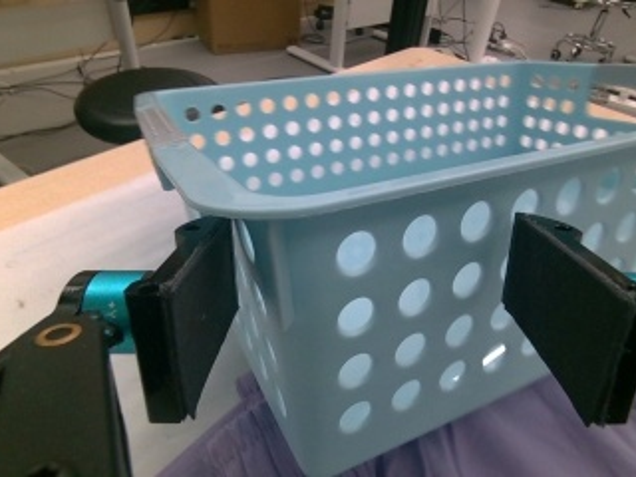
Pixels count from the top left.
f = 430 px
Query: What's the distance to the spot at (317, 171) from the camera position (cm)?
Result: Looks like 28.9 centimeters.
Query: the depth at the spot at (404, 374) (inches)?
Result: The depth is 4.9 inches.
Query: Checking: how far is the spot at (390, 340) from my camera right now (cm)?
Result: The spot at (390, 340) sits about 11.1 centimeters away.
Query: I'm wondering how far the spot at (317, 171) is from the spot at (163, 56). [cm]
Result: ~231.6 centimeters
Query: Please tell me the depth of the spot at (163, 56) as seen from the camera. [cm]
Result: That's 226.6 centimeters.
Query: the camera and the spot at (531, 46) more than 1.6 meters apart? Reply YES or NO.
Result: YES
